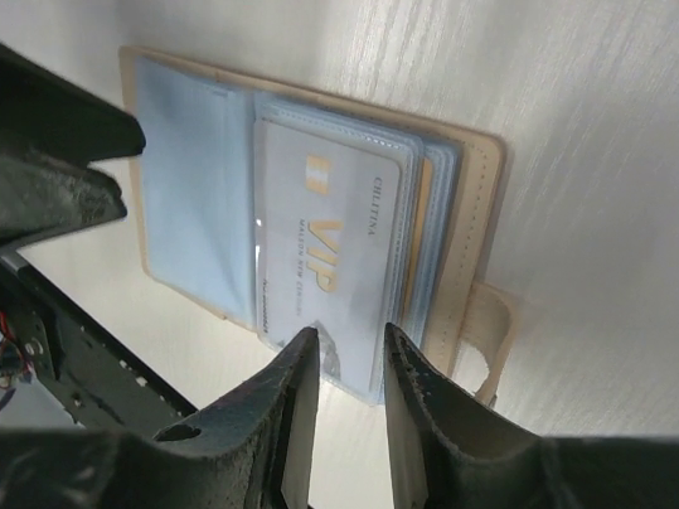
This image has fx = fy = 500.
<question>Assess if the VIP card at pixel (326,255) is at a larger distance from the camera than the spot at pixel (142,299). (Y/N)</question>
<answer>N.</answer>
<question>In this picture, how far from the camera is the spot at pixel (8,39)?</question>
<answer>10.2 inches.</answer>
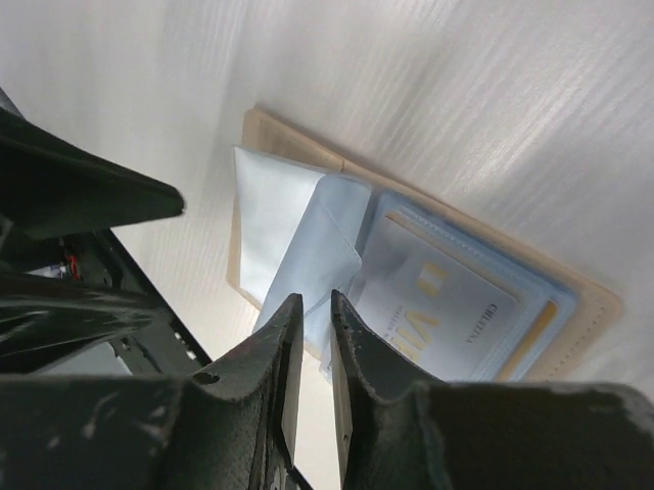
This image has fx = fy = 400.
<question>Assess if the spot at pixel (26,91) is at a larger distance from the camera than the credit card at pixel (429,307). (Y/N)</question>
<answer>Y.</answer>
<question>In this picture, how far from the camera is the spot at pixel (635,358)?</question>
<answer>4.6 inches.</answer>
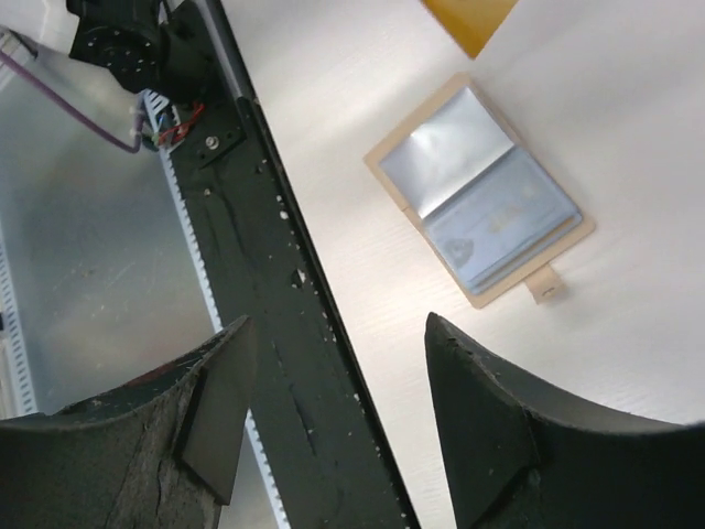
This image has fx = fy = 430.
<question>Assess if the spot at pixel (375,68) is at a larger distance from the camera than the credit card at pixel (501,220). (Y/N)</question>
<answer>Y.</answer>
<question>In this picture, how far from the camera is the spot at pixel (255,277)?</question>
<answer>17.0 inches.</answer>
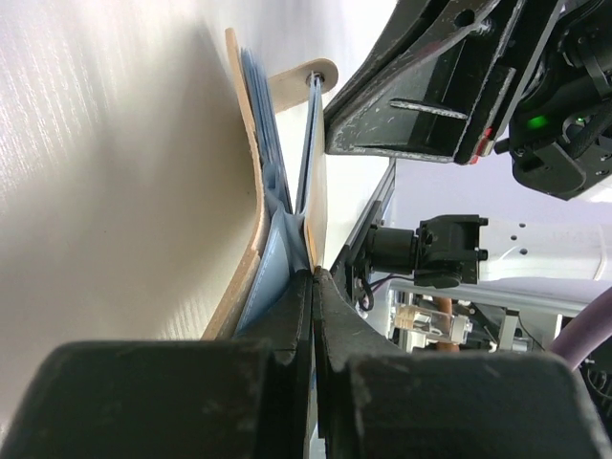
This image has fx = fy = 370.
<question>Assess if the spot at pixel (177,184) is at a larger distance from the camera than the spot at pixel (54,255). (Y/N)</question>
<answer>Y.</answer>
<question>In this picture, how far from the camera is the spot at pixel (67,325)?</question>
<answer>4.1 inches.</answer>
